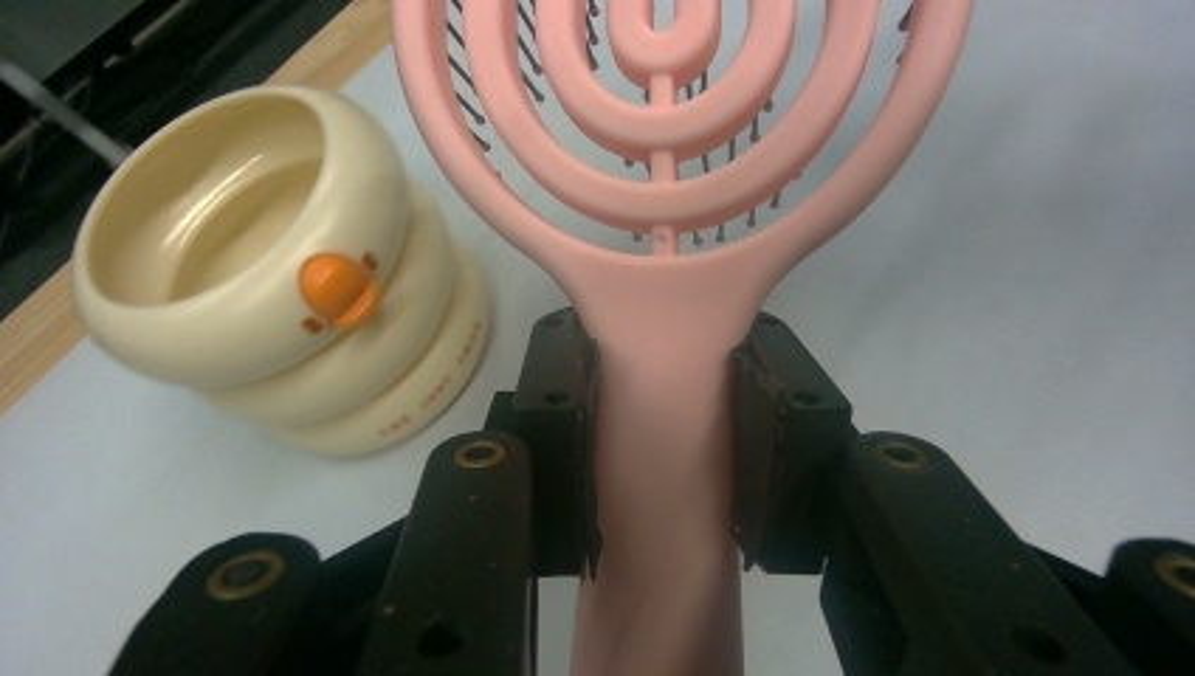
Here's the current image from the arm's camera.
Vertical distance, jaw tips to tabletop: 101 millimeters
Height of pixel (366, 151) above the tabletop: 93 millimeters
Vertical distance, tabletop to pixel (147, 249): 86 millimeters
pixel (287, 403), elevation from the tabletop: 55 millimeters
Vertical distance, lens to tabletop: 205 millimeters
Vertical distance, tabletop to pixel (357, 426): 27 millimeters
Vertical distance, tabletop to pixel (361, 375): 52 millimeters
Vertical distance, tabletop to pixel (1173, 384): 0 millimeters
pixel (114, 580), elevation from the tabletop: 0 millimeters
